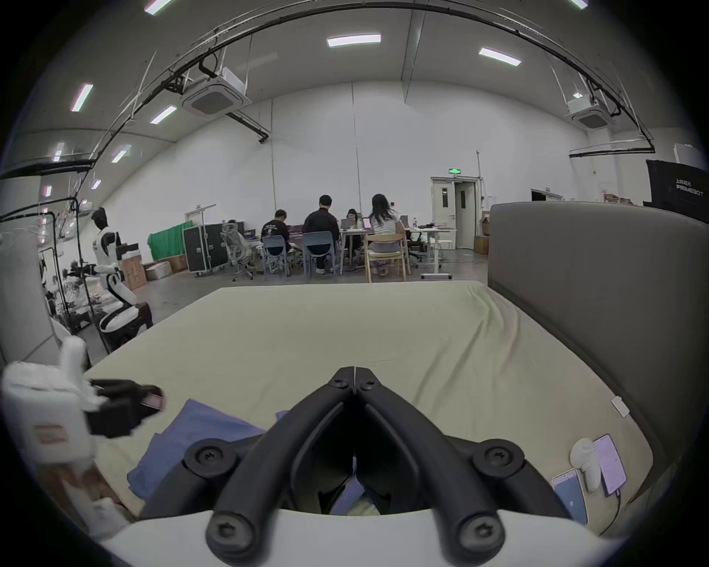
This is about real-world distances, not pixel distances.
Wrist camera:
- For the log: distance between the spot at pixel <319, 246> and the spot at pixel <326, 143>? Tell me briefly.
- approx 13.4 ft
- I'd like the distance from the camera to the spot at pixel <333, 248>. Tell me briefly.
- 10.3 ft, roughly.
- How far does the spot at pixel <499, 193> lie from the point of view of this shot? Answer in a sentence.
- I'd estimate 16.9 ft.
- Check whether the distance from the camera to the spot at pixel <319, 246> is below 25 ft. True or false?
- true
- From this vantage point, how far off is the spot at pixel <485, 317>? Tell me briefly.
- Around 2.6 ft.
